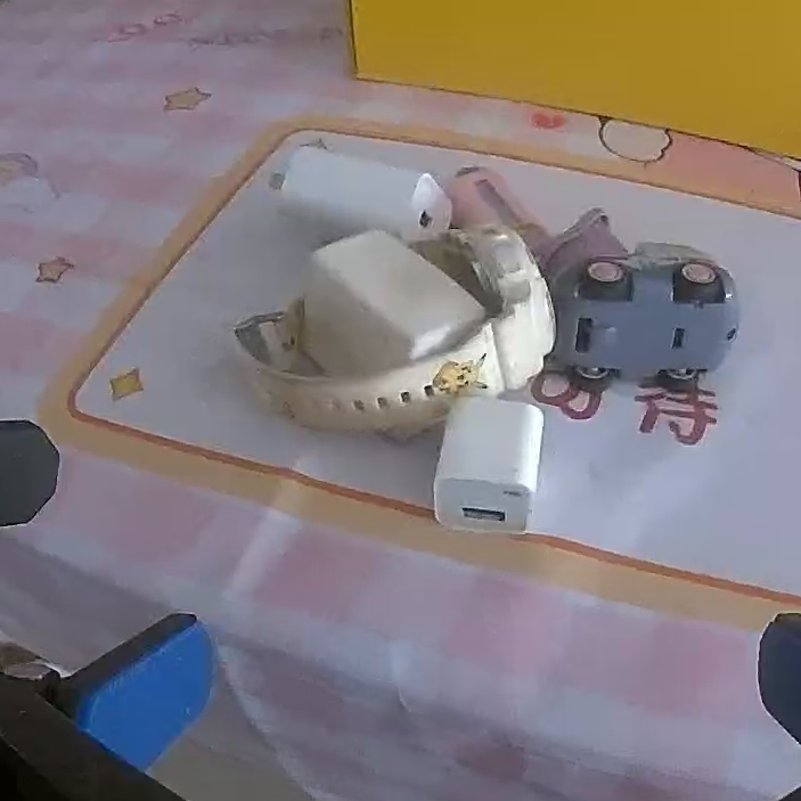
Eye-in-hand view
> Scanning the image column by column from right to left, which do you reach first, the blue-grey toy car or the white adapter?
The blue-grey toy car.
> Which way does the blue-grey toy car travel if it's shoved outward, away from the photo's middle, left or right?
Right.
